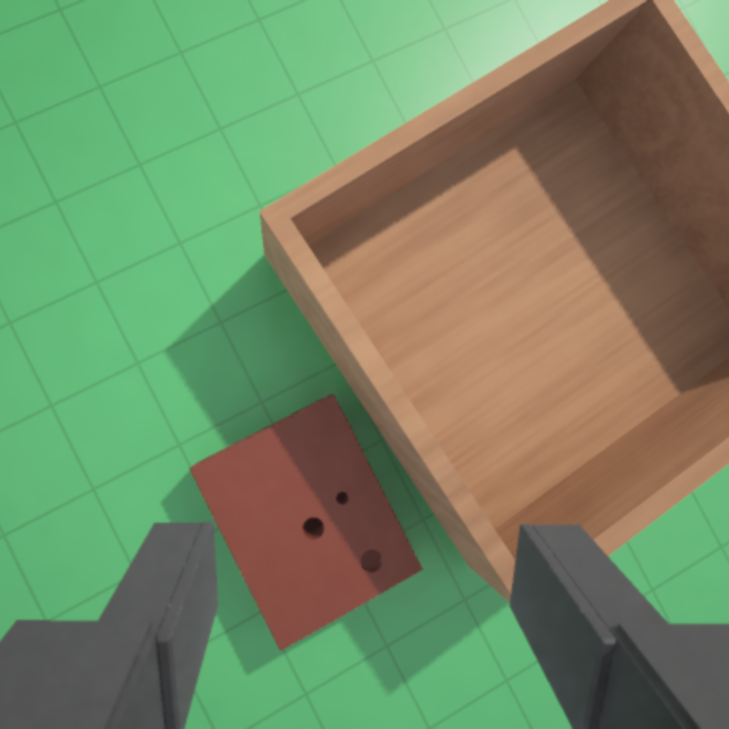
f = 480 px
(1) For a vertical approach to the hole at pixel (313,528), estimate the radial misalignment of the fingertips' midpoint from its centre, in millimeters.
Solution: 18
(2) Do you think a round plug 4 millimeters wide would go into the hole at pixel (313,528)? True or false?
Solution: True.
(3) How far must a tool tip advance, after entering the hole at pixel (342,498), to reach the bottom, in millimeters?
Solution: 9
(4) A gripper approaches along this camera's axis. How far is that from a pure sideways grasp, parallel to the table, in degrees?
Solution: 79
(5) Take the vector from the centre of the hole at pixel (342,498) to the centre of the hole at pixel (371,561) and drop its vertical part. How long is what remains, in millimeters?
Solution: 27
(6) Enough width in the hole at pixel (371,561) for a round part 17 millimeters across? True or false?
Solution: False.
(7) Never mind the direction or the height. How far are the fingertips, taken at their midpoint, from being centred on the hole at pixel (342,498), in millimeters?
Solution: 9
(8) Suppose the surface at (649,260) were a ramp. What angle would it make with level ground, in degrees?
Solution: 0
